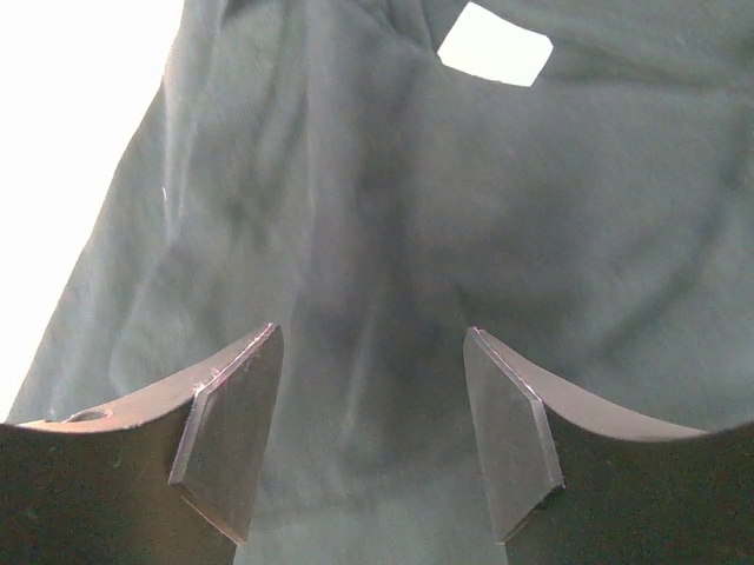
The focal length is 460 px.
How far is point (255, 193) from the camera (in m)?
0.177
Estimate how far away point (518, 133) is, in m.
0.151
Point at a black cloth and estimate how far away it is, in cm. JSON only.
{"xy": [318, 181], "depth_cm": 16.9}
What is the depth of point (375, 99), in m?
0.162
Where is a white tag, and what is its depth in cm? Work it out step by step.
Position in the image: (488, 47)
Opposite edges: (450, 30), (540, 71)
Apparent size = √((540 − 450)² + (71 − 30)²) = 99 px
Real size ≈ 3.3 cm
Distance from the camera = focal length × real size / apparent size = 460 × 3.3 / 99 = 15.3 cm
